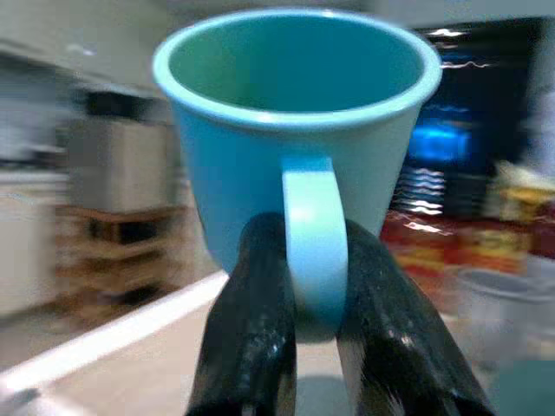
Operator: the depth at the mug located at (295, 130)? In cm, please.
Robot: ~7.8 centimeters
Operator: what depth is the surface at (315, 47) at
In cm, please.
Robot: ~13.2 centimeters
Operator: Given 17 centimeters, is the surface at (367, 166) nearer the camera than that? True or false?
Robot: true
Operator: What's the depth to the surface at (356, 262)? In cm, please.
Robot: ~6.9 centimeters
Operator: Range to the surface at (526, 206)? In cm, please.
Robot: ~46.6 centimeters
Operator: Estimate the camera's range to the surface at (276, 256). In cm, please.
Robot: ~7.1 centimeters
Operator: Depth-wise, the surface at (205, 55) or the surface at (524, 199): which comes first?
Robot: the surface at (205, 55)
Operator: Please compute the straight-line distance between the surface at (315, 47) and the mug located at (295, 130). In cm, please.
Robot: ~7.0 centimeters
